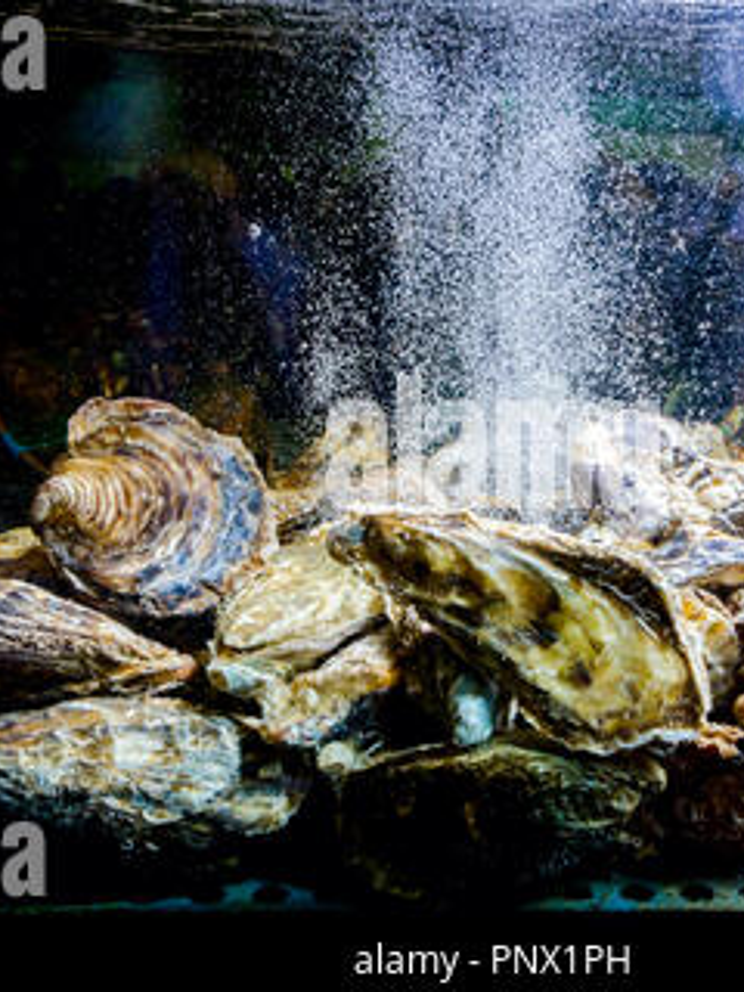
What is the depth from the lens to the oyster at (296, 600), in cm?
38.4
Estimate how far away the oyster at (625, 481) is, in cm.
53.9
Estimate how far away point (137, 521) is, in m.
0.466
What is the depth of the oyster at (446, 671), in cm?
34.4
